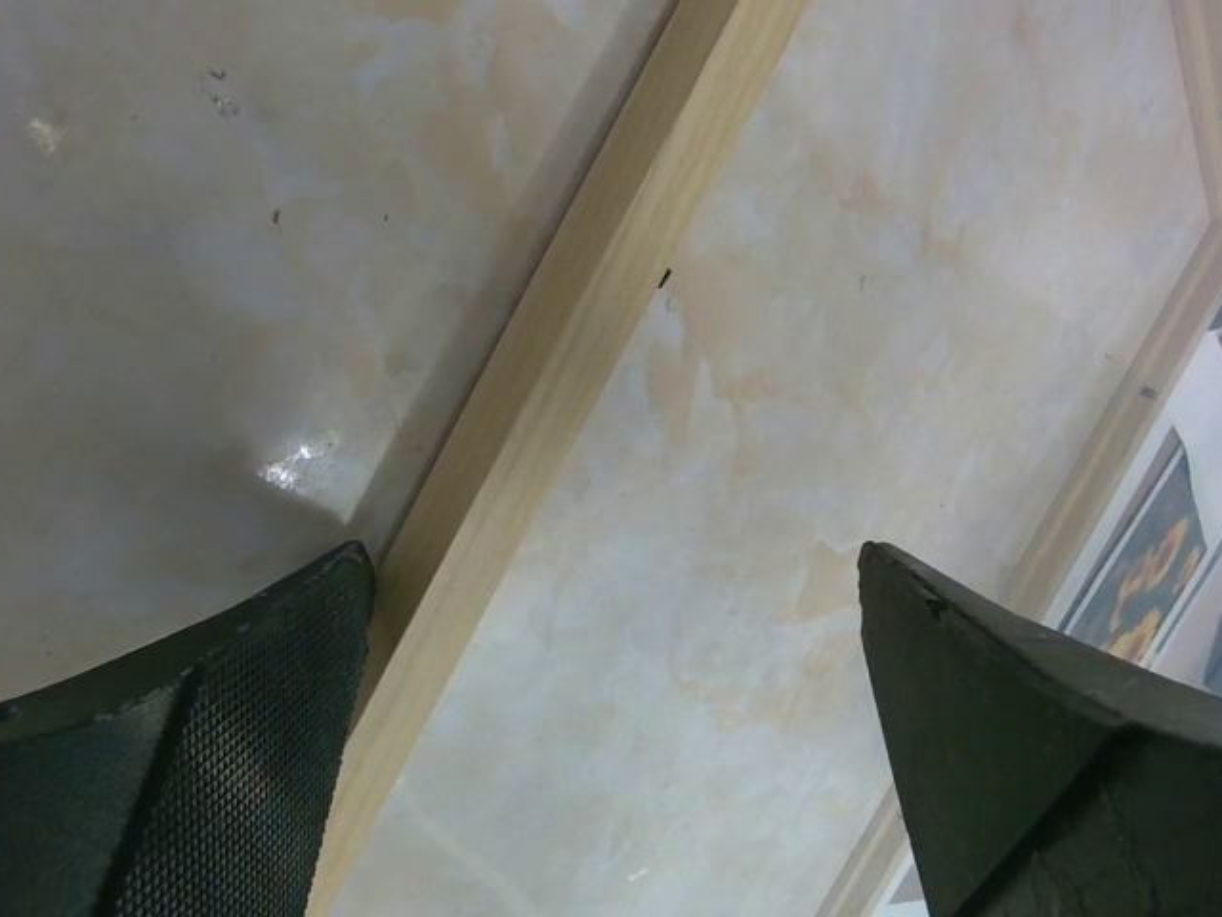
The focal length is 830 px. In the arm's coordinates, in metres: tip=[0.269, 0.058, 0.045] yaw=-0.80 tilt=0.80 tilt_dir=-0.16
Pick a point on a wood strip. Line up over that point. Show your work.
Wood strip: pixel (718, 48)
Going straight down, the gripper lands at: (531, 509)
Offset right in the image ≈ 0.040 m
Offset up in the image ≈ 0.086 m
Image right, in the arm's axes = (cos(yaw), sin(yaw)) = (cos(-0.80), sin(-0.80)) = (0.697, -0.717)
Image up, in the arm's axes = (-sin(yaw), cos(yaw)) = (0.717, 0.697)
Move = offset right · image right + offset up · image up = 0.040 · (0.697, -0.717) + 0.086 · (0.717, 0.697) = (0.090, 0.031) m
New position = tip + move = (0.269, 0.058) + (0.090, 0.031) = (0.359, 0.089) m
Distance to move = √(0.090² + 0.031²) = 0.095 m
Lined up before moving (within 0.02 m)? 0.095 ≥ 0.02, so no
